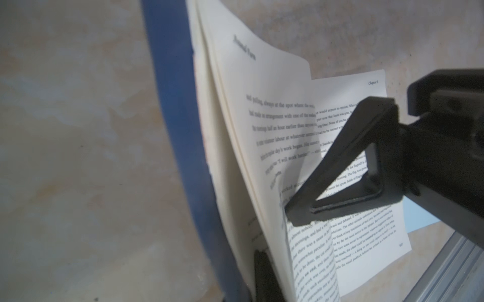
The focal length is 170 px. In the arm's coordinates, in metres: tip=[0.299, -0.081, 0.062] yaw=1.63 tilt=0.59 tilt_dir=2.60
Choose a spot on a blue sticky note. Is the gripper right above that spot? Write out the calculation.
Blue sticky note: pixel (417, 218)
Spot straight below the gripper: (244, 249)
Offset right in the picture: about 0.267 m
Offset up in the picture: about -0.033 m, ignoring height (the point only appears above the landing spot because of the viewpoint)
Picture right, in the arm's axes = (cos(yaw), sin(yaw)) = (cos(1.63), sin(1.63)) = (-0.059, 0.998)
Picture up, in the arm's axes = (-sin(yaw), cos(yaw)) = (-0.998, -0.059)
Move = offset right * picture right + offset up * picture up = 0.267 * (-0.059, 0.998) + (-0.033) * (-0.998, -0.059) = (0.017, 0.268) m
Target = tip + move = (0.299, -0.081) + (0.017, 0.268) = (0.316, 0.187) m
Distance to move = sqrt(0.017^2 + 0.268^2) = 0.269 m
Lined up (within 0.02 m)? 0.269 >= 0.02, so no
